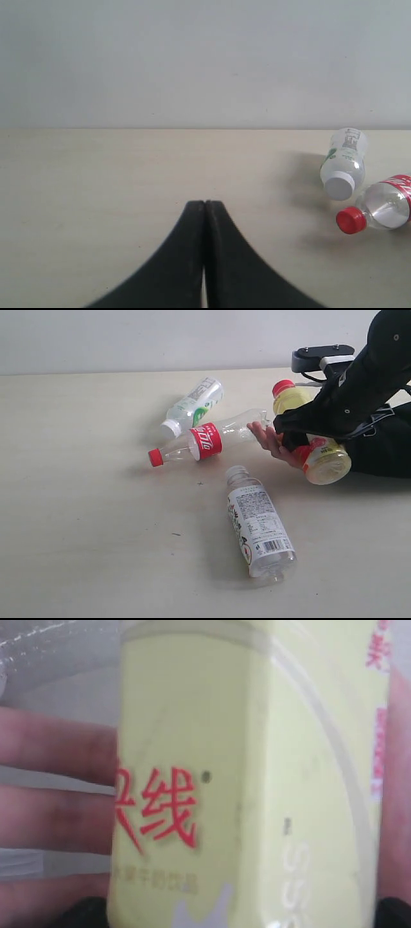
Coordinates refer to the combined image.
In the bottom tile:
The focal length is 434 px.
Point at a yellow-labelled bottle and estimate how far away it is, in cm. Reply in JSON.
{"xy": [242, 790], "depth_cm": 7.7}
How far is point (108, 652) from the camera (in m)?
0.22
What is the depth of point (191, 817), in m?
0.08
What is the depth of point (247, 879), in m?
0.08
